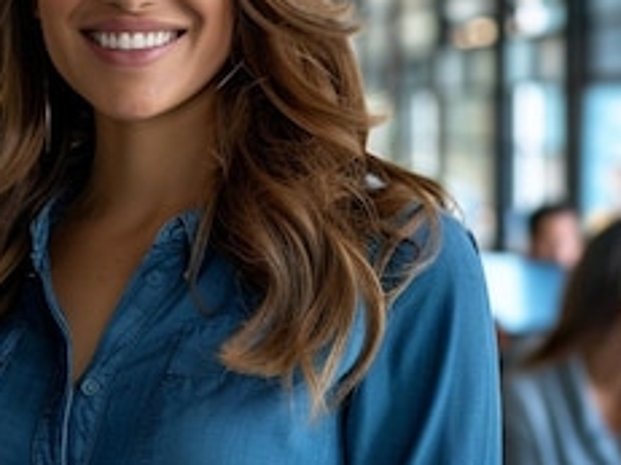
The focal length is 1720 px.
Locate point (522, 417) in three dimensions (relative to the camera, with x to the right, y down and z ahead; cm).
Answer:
(36, 32, 305)

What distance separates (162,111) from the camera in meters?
1.35

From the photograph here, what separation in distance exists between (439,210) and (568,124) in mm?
6406

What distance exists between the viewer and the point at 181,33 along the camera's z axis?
4.30ft

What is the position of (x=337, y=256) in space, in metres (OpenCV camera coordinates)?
(0.02, 0.02, 1.26)

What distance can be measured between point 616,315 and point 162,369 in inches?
76.2

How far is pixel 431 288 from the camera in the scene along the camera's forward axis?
4.09ft

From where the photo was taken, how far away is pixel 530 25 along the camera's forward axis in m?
8.22

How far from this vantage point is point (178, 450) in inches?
48.5

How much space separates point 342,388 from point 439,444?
0.08m

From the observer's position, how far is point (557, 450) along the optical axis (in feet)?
10.0

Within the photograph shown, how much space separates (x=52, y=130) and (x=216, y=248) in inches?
9.8

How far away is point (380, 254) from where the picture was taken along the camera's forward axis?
127cm

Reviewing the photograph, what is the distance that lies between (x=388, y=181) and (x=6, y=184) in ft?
1.11

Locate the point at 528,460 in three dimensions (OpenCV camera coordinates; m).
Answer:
(0.37, 0.39, 3.03)

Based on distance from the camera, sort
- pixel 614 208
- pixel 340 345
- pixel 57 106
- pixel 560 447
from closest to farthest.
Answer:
pixel 340 345 → pixel 57 106 → pixel 560 447 → pixel 614 208

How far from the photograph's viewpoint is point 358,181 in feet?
4.39

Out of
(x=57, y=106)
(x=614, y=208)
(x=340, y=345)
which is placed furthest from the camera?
(x=614, y=208)

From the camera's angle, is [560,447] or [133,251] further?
[560,447]

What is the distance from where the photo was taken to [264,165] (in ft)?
4.43

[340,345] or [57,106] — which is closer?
[340,345]

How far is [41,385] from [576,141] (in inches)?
251
